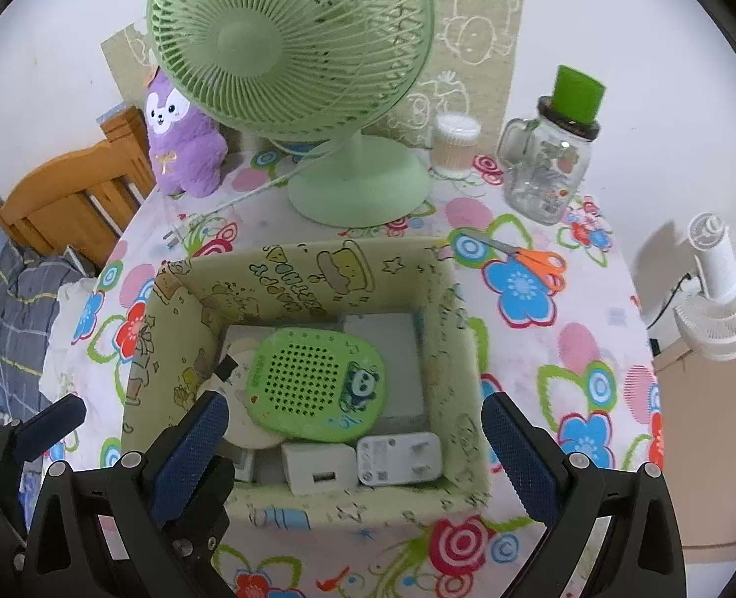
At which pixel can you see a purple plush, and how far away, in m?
(183, 136), 0.297 m

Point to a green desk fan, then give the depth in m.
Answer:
(307, 67), 0.143 m

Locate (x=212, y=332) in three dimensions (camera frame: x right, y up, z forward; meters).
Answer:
(-0.128, -0.027, 0.230)

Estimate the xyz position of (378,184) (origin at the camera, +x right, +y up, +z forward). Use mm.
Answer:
(12, 129, 328)

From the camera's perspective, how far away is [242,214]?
34.2 cm

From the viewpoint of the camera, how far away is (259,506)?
0.361ft

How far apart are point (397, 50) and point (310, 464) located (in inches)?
9.65

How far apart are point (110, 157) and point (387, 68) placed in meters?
0.53

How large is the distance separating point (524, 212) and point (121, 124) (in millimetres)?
602

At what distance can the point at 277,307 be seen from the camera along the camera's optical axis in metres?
0.22

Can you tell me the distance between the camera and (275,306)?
0.22 meters

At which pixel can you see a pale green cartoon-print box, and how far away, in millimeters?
(302, 270), 193 millimeters

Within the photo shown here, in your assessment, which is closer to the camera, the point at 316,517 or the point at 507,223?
the point at 316,517

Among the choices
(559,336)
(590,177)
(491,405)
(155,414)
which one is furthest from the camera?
(590,177)

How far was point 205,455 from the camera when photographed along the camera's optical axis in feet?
0.27

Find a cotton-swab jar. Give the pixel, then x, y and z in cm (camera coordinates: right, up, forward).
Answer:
[456,146], at (10.6, 18.0, 31.9)

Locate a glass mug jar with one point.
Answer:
(551, 166)

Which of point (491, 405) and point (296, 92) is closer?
point (491, 405)

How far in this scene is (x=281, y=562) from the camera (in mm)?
158

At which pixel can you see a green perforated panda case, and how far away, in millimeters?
(317, 385), 187 millimeters

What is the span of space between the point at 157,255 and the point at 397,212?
0.980 feet

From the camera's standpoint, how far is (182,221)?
1.132ft

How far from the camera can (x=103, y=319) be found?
27.2cm
